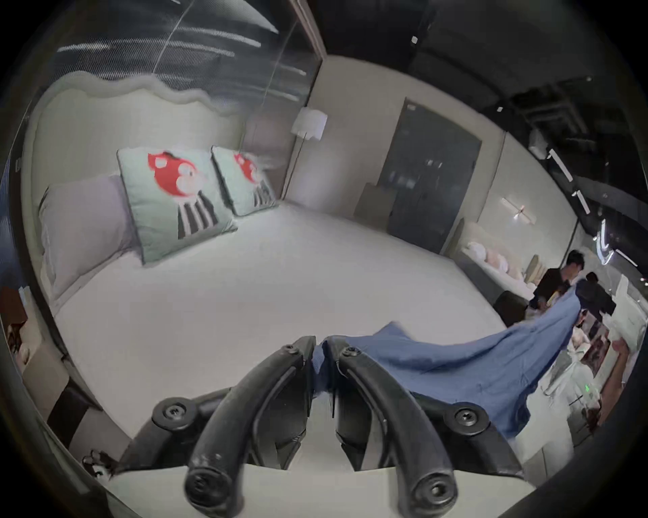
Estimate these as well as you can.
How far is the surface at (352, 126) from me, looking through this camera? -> By my estimate, the surface at (352, 126) is 2.36 meters from the camera.
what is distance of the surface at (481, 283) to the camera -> The z-distance from the camera to the surface at (481, 283) is 1.83 meters.
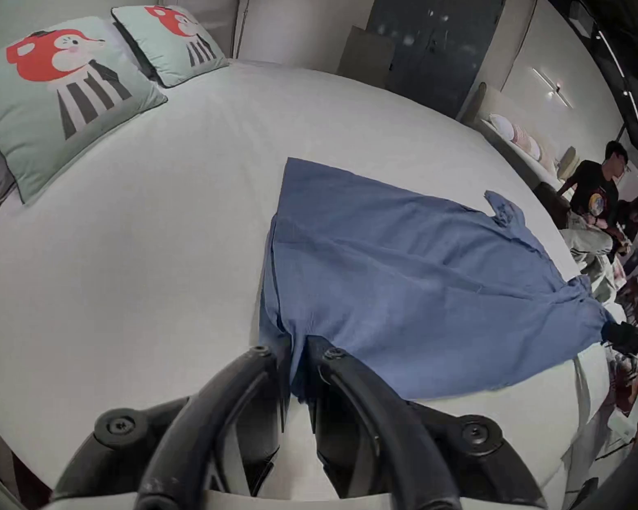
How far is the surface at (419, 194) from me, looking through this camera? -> By my estimate, the surface at (419, 194) is 0.36 meters from the camera.
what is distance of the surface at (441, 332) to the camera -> The z-distance from the camera to the surface at (441, 332) is 0.20 meters.
